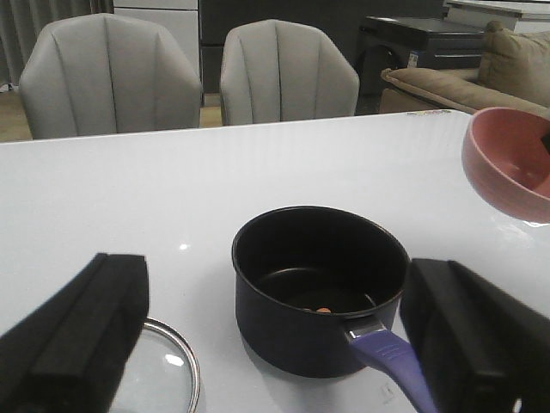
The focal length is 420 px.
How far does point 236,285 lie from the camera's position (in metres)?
0.390

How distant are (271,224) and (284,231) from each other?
0.020 metres

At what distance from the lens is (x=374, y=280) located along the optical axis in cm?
45.0

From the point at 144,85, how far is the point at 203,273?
3.132 ft

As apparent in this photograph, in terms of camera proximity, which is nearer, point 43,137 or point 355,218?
point 355,218

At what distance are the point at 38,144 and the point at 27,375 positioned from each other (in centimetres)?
84.0

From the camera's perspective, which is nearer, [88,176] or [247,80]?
[88,176]

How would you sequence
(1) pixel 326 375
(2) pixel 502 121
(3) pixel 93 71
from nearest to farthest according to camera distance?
1. (1) pixel 326 375
2. (2) pixel 502 121
3. (3) pixel 93 71

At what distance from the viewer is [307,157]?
81.8cm

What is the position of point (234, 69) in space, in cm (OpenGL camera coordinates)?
(-12.8, 36.5, -130.6)

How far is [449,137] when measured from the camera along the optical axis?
968 millimetres

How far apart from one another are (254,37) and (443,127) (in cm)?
68.6

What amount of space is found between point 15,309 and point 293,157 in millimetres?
521

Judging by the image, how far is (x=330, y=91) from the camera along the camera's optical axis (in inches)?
56.76

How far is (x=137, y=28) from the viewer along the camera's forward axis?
1.276m

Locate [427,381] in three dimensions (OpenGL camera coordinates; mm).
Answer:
(32, -41, -90)

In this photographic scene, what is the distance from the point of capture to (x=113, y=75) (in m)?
1.286

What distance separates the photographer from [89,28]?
1.237 m

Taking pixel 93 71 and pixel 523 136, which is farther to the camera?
pixel 93 71

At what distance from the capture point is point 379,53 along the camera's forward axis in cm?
230.2

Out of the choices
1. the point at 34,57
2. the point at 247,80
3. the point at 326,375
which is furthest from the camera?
the point at 247,80

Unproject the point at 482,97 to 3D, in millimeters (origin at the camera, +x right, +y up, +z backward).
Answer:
(754, 327, -1549)

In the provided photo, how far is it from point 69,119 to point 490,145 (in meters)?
1.142
